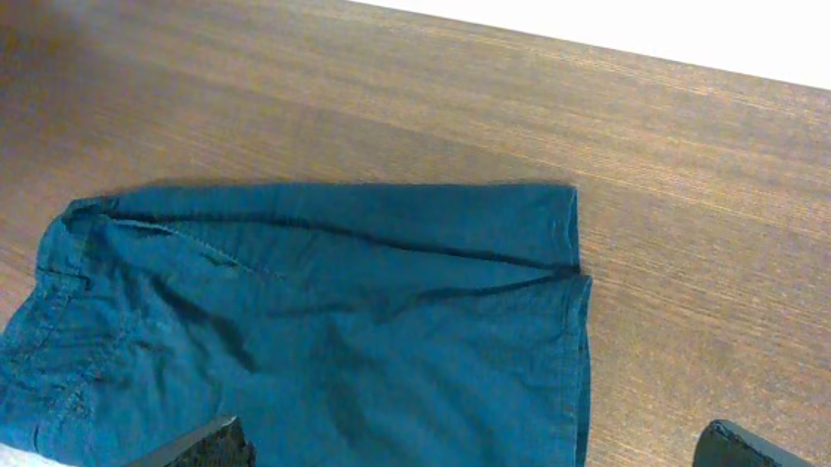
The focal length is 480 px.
Give the lateral move that would center the gripper on the cloth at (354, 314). (Unit: cm) Answer in a sentence.
The horizontal offset in the image from the tool tip to the cloth is 9.1 cm to the left.
Tell me how much farther the gripper must advance to line up with the cloth. (Unit: cm) Answer in a sentence.
Along the gripper's pointing direction, the cloth lies ahead of the fingertips by 24.9 cm.
